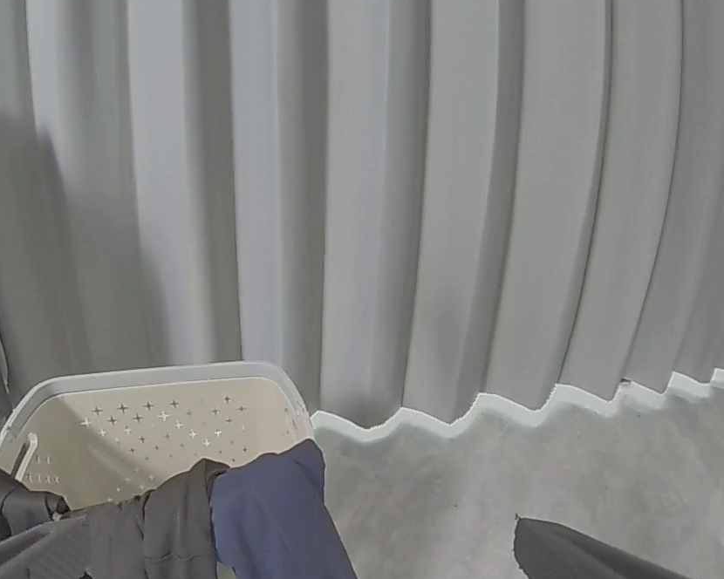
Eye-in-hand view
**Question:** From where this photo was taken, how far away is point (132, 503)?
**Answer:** Roughly 399 mm.

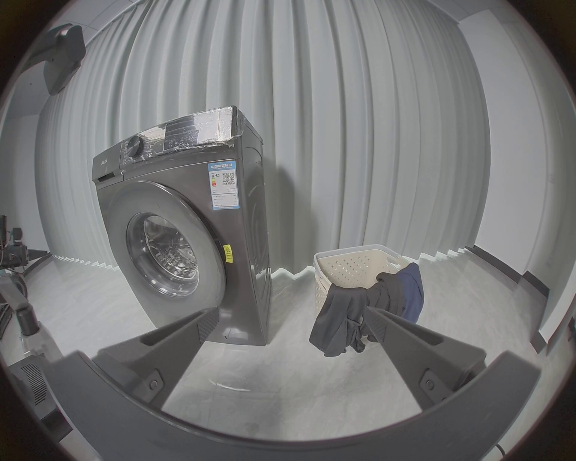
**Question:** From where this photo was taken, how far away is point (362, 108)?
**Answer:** Roughly 709 mm.

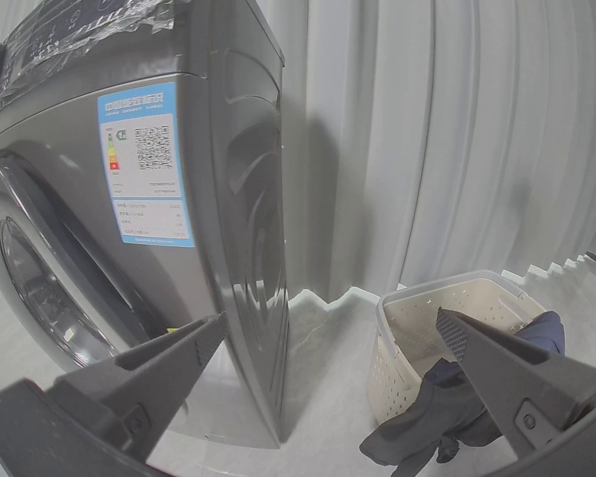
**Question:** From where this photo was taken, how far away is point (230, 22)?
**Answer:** Roughly 129 mm.

